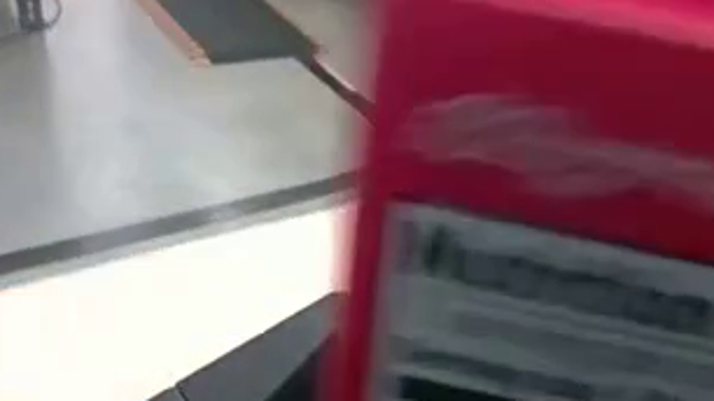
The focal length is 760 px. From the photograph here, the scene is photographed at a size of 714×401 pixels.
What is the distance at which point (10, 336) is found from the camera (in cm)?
18.0

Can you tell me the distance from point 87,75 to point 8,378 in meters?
2.600

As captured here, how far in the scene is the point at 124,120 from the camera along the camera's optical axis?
7.821ft

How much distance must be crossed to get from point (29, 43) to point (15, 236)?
3.735ft

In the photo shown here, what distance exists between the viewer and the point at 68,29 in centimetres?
290.5

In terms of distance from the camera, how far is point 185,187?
2.097m

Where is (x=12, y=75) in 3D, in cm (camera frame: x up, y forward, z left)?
(38.7, 255.3, 104.2)

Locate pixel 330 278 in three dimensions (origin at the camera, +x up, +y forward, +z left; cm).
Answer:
(-2.1, 20.8, 0.6)

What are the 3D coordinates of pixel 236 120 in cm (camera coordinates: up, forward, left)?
(25.0, 245.1, 35.8)

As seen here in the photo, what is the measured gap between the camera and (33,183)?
2058 millimetres

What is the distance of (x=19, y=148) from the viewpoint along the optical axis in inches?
86.47

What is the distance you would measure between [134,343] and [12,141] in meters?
2.215

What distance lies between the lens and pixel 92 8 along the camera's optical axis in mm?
3106

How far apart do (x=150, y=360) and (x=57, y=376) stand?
0.018 m

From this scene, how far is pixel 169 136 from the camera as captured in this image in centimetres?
232.5

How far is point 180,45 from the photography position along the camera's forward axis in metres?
2.890
